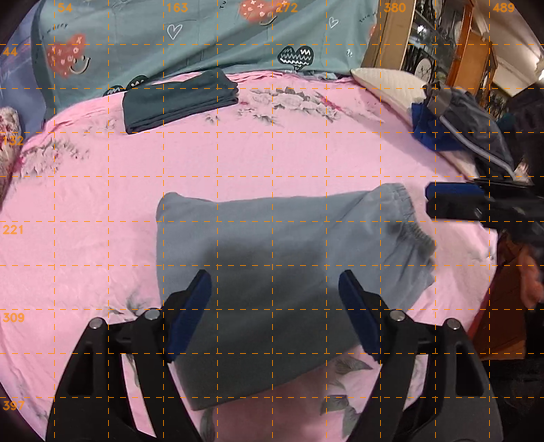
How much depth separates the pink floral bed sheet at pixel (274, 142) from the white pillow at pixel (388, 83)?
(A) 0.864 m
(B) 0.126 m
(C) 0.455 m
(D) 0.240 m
(D)
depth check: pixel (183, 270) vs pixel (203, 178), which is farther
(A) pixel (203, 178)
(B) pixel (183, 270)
(A)
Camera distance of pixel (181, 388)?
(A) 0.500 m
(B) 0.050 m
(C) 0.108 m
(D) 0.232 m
(C)
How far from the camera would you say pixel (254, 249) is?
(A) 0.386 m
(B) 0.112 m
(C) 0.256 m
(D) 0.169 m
(D)
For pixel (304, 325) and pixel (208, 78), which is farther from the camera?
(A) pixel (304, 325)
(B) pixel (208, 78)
(B)
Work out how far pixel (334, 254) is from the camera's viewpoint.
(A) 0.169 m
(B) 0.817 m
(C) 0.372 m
(A)
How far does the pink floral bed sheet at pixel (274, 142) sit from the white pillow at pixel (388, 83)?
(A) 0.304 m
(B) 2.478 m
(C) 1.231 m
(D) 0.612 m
(D)
